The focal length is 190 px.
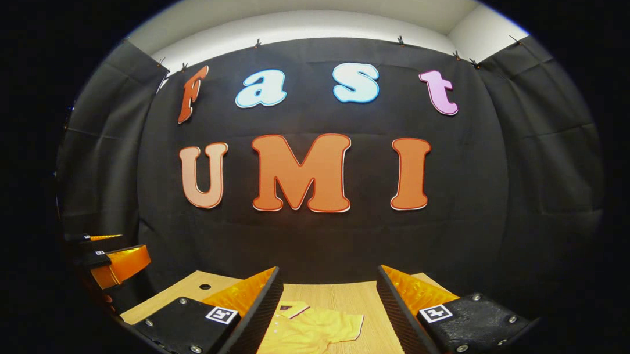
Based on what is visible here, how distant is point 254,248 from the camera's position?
0.66 m

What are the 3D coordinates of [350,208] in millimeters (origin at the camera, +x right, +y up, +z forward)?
(123, -126, 637)

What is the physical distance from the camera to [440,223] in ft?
2.01

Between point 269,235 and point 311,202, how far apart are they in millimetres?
216

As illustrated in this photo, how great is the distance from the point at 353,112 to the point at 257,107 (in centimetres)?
37.6

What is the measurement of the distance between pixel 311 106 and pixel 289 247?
61.0 cm

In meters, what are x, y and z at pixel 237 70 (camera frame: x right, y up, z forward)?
(-0.367, 0.571, 0.686)

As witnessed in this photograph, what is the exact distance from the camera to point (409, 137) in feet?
2.08

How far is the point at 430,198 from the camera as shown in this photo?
2.031 ft

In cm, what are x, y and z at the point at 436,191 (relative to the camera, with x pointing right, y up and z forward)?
(47.7, -5.7, 61.8)

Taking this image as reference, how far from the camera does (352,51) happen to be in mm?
669

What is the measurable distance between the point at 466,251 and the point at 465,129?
0.65m

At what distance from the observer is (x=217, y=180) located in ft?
2.18

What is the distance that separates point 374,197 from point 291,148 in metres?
0.36

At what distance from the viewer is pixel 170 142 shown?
69.1 cm

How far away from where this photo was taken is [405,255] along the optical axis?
62.3 centimetres

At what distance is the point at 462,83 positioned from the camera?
61.8cm

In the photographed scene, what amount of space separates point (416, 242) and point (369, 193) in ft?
1.02
